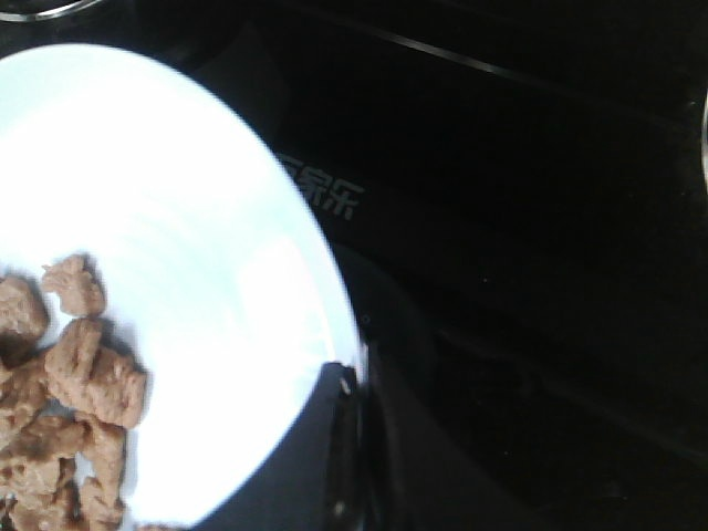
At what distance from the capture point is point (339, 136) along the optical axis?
23.1 centimetres

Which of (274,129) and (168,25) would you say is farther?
(168,25)

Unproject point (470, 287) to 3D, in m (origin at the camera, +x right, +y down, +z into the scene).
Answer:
(0.046, 0.013, 0.208)

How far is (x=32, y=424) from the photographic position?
15.6cm

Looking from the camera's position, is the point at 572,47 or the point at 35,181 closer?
the point at 35,181

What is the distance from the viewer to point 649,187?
203 mm

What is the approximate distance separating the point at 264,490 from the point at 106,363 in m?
0.10

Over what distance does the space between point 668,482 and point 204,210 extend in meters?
0.17

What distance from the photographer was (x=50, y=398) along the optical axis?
15.8cm

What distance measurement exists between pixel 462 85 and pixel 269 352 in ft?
0.47

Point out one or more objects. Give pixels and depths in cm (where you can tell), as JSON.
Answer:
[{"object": "black glass hob", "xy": [531, 221]}, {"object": "plate", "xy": [198, 254], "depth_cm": 14.8}]

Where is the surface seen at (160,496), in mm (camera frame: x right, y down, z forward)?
(-52, 67, 152)

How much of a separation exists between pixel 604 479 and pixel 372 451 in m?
0.13

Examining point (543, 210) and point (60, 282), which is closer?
point (60, 282)

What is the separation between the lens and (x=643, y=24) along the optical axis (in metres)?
0.22

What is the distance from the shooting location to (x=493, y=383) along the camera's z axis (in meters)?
0.20

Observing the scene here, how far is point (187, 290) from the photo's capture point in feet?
0.49

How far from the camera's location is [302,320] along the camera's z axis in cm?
13.2
